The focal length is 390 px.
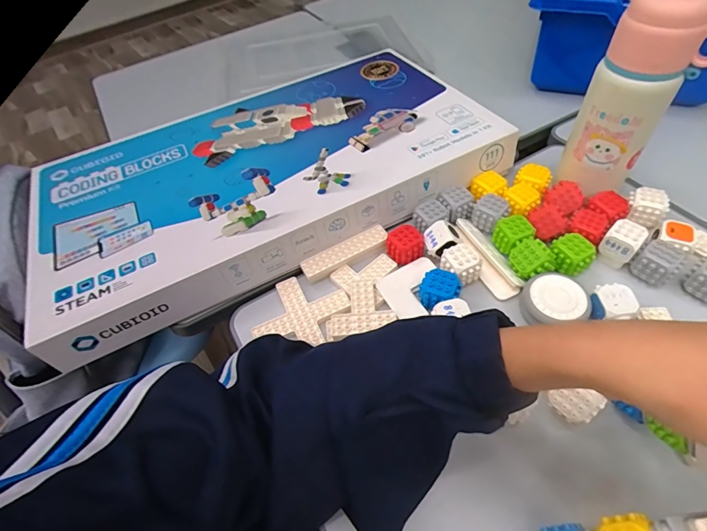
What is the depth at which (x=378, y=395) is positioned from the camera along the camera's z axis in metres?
0.22

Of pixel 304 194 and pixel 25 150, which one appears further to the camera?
pixel 25 150

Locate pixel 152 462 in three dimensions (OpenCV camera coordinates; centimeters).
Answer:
(-11.4, 11.1, 21.9)

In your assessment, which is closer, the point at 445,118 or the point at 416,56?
the point at 445,118

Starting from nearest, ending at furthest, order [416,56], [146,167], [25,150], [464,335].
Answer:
[464,335], [146,167], [416,56], [25,150]

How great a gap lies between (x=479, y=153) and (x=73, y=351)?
0.47 metres

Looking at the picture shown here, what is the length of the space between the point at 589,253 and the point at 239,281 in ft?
1.15

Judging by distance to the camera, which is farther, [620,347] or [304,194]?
[304,194]

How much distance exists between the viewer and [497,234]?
41.8cm

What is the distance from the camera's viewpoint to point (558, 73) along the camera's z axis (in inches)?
23.34

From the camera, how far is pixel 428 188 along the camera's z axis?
44.4cm

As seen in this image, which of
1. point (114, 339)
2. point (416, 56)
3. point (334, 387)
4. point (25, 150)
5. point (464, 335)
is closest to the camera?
point (464, 335)

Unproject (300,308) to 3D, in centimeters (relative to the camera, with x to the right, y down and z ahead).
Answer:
(-5.5, 4.4, 39.8)

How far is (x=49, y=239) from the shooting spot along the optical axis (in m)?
0.41

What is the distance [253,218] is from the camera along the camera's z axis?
411 millimetres

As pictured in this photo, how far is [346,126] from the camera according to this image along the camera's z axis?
0.50 m

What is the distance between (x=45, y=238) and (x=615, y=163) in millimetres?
608

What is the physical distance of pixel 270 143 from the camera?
1.628 ft

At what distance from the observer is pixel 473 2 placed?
1.00m

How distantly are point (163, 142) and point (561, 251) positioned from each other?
1.620ft

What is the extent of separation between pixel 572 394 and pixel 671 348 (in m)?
0.16

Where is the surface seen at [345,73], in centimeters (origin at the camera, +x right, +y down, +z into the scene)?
(-1.2, -29.0, 58.7)

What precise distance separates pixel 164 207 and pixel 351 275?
218 millimetres
